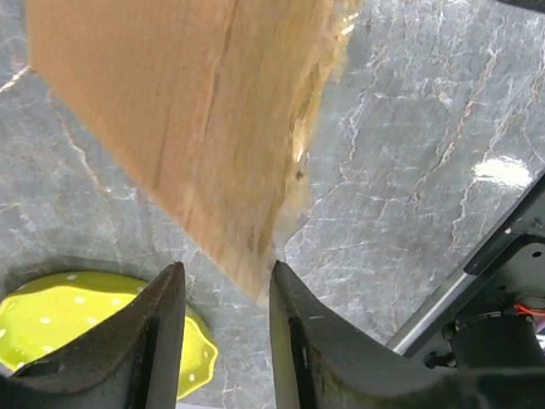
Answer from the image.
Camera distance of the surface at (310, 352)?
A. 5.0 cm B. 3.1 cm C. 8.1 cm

C

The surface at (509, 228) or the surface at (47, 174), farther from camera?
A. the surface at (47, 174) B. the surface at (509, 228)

B

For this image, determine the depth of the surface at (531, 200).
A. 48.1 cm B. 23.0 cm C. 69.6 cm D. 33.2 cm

D

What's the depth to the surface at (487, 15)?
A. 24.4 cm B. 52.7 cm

A

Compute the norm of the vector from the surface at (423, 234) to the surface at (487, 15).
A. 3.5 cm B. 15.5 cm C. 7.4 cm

B

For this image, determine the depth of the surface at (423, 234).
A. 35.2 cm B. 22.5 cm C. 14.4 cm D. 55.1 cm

A

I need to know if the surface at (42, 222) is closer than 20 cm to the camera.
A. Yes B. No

B

